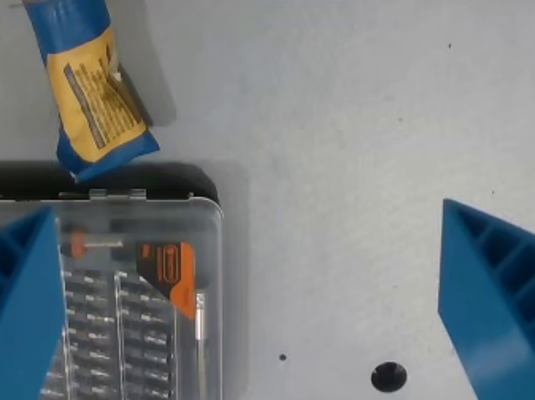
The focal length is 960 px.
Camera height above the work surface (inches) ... 16.0
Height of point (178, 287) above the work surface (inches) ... 1.0
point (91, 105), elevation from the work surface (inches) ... 1.3
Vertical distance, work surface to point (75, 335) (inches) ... 0.8
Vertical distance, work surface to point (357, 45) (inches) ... 0.0
